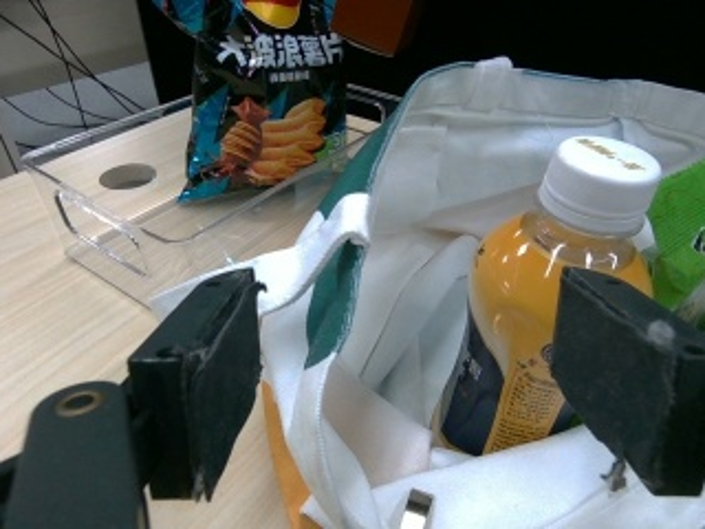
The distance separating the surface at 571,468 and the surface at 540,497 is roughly 1.6 cm.
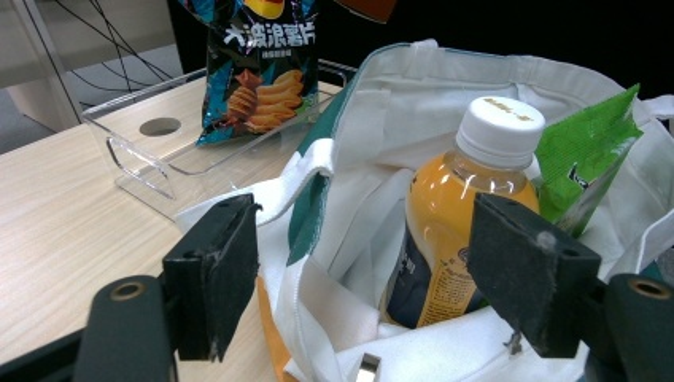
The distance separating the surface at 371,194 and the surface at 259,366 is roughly 17.8 cm.
